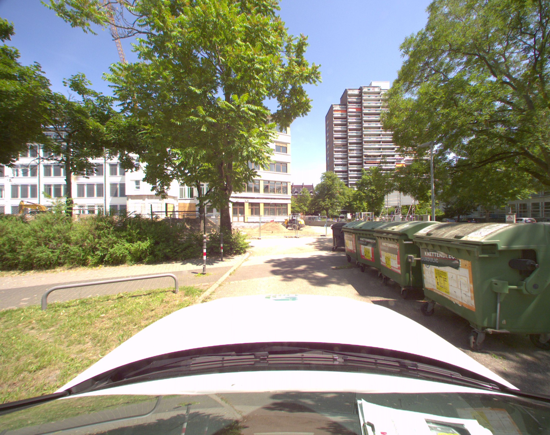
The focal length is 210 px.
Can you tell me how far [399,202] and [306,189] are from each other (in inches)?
1253

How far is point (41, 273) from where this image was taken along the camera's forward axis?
610 centimetres

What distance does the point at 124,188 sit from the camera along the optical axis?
4081 cm

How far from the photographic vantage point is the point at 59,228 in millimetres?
6702

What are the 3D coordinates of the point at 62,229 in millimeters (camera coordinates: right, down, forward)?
(-7115, 436, 6755)

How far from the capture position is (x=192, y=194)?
47559mm

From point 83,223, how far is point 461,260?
1069 cm

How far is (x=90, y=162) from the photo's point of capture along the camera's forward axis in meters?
7.72

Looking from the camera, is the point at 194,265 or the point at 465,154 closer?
the point at 194,265

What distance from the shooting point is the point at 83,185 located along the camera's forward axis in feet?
134

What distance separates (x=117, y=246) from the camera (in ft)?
22.7

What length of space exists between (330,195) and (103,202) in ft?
159

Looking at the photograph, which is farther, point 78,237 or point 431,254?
point 78,237

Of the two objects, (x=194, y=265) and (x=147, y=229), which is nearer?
(x=194, y=265)

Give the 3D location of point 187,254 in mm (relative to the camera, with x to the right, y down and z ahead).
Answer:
(-3562, 1486, 8026)

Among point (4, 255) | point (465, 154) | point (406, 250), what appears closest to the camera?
point (406, 250)

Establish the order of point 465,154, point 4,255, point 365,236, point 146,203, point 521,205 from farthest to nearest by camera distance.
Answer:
point 521,205 > point 146,203 > point 465,154 > point 4,255 > point 365,236

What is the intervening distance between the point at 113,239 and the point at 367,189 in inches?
1511

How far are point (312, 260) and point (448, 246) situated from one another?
5.28 meters

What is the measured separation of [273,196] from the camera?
128ft

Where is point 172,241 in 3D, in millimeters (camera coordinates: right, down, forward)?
(-4158, 980, 8051)

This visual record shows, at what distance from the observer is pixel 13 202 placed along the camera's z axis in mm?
41130

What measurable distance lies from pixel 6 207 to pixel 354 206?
79.8 metres
